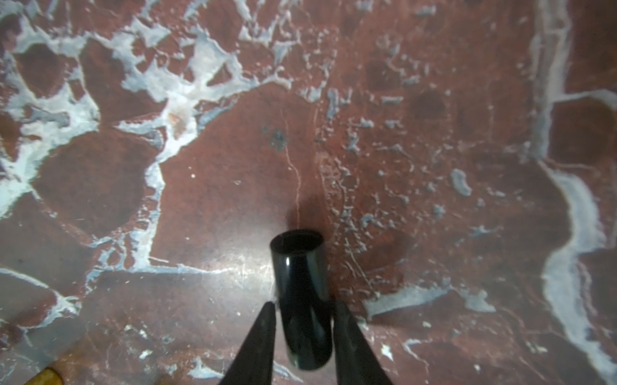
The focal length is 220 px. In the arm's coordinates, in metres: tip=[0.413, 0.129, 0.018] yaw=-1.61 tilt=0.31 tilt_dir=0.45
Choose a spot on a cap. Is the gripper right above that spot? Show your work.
Cap: at (302, 293)
Going straight down, the gripper lands at: (304, 313)
Error right in the image ≈ 0.001 m
Error up in the image ≈ 0.018 m
Image right, in the arm's axes = (cos(yaw), sin(yaw)) = (cos(-1.61), sin(-1.61)) = (-0.039, -0.999)
Image up, in the arm's axes = (-sin(yaw), cos(yaw)) = (0.999, -0.039)
Move = error right × image right + error up × image up = 0.001 × (-0.039, -0.999) + 0.018 × (0.999, -0.039) = (0.018, -0.002) m
Goal = tip + move = (0.413, 0.129) + (0.018, -0.002) = (0.431, 0.127) m
Distance to move = √(0.018² + (-0.002)²) = 0.018 m
Lined up (within 0.02 m)? 0.018 < 0.02, so yes
